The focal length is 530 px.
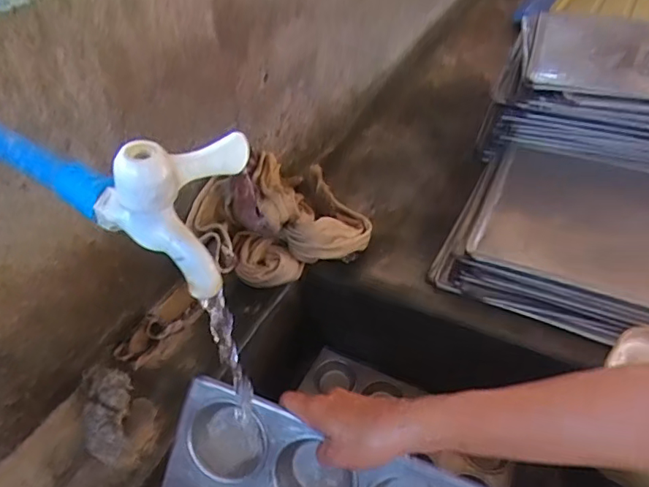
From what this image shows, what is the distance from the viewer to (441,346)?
721mm

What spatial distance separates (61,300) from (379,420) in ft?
1.181

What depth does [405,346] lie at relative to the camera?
0.756 meters

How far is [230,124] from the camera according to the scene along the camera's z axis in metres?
0.754

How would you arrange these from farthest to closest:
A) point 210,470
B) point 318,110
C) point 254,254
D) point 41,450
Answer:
point 318,110 > point 254,254 > point 41,450 > point 210,470

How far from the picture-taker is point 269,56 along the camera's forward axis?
2.566 ft

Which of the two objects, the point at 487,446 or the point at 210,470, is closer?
the point at 487,446

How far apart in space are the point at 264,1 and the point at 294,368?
0.557m

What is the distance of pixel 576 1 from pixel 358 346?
1.549m

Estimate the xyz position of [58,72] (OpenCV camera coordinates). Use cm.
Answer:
(-23.8, -15.3, 47.3)

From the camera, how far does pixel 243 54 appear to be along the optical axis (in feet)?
2.389

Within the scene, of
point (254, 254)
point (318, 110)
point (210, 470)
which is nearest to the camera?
point (210, 470)

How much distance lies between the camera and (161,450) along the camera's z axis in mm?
560

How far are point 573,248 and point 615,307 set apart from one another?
0.230 m

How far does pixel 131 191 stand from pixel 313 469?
310mm

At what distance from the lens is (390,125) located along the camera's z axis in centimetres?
102.6

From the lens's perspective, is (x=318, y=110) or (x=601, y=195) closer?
(x=601, y=195)

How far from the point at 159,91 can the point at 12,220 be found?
220mm

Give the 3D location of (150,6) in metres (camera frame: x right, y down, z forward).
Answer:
(-0.178, -0.243, 0.543)

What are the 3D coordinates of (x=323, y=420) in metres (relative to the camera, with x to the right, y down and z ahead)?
(-0.001, 0.139, 0.414)

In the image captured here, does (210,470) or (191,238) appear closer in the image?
(191,238)

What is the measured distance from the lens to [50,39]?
45.3 cm

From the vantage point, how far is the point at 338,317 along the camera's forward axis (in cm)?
77.2
